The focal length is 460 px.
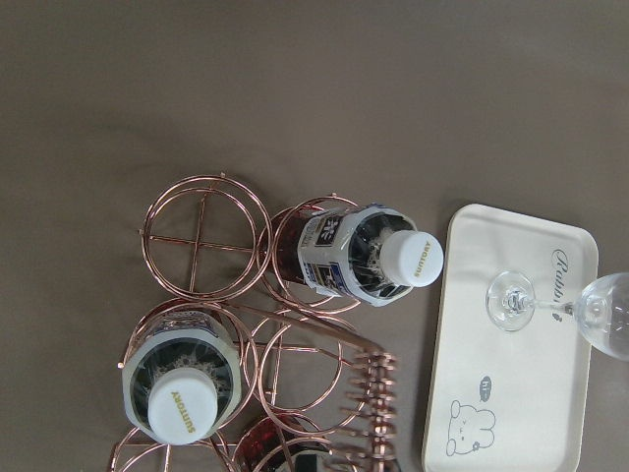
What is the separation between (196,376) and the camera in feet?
0.68

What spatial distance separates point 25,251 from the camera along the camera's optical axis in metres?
0.37

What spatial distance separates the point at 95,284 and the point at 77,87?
17.0 cm

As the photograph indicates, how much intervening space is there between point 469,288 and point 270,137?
0.904ft

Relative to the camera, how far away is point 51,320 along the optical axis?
37.6 centimetres

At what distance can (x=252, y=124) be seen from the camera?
0.44 metres

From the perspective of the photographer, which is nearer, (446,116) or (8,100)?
(8,100)

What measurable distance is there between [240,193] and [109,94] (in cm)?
14.1

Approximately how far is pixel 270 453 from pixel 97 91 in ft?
1.08

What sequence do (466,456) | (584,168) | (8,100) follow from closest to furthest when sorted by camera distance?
(8,100) → (466,456) → (584,168)

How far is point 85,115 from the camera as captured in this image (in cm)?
39.1

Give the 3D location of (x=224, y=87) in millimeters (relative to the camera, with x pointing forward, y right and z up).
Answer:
(433, -86, 144)

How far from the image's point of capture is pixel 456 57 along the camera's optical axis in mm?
525

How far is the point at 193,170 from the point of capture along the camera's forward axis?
42.0cm

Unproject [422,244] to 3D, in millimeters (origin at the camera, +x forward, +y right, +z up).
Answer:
(247, 58, -3)

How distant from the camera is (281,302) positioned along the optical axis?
0.44 metres

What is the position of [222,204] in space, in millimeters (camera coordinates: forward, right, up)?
(428, -86, 32)

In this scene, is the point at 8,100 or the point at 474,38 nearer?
the point at 8,100

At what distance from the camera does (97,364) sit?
0.39 metres

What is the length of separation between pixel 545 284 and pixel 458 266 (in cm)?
12.9

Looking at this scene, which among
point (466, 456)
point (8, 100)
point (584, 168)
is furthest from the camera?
point (584, 168)

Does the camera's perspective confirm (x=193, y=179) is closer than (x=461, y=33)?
Yes

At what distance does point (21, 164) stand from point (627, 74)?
0.73 m
